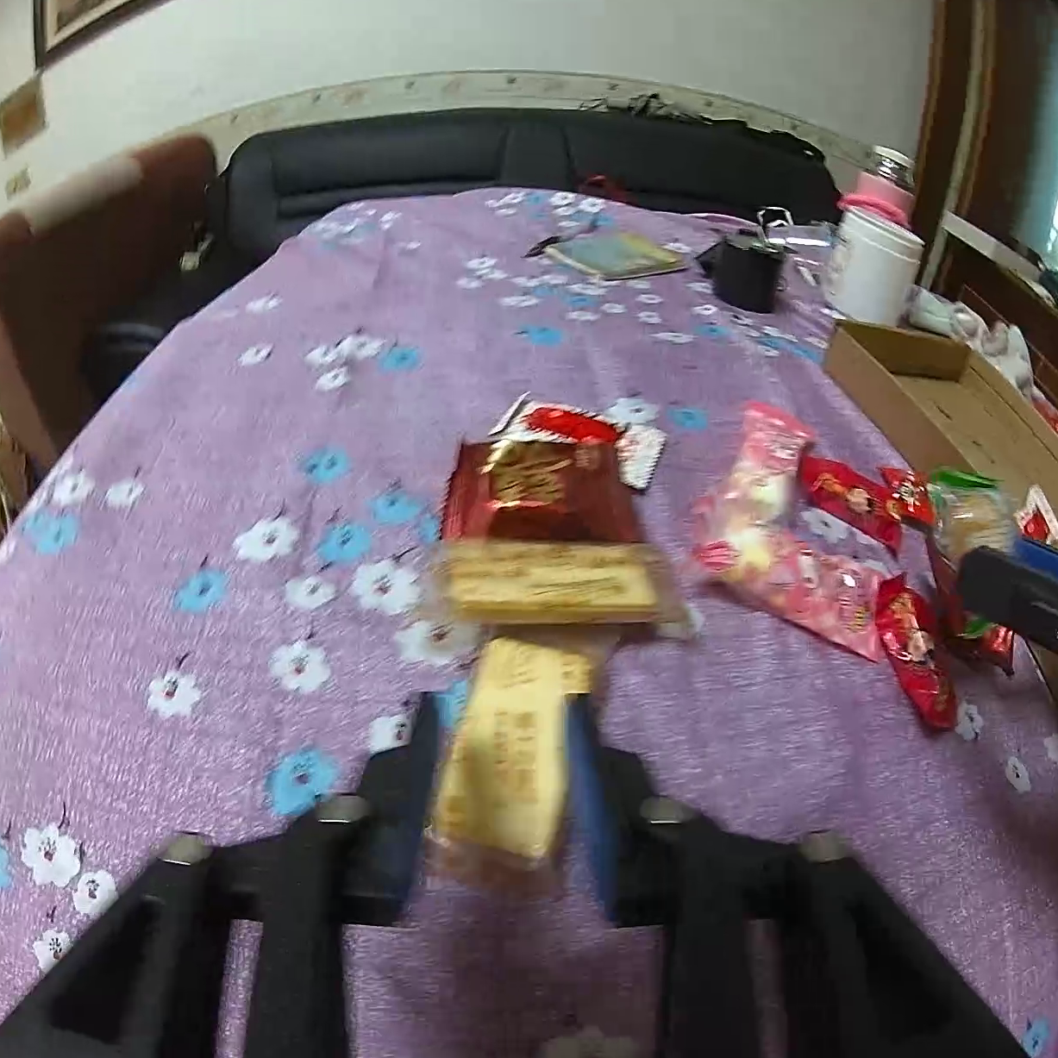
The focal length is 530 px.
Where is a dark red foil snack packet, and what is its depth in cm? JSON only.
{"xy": [510, 490], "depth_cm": 19.2}
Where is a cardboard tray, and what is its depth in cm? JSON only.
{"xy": [941, 403], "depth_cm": 28.6}
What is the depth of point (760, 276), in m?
0.339
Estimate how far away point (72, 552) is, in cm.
18.8
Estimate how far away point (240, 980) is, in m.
0.099
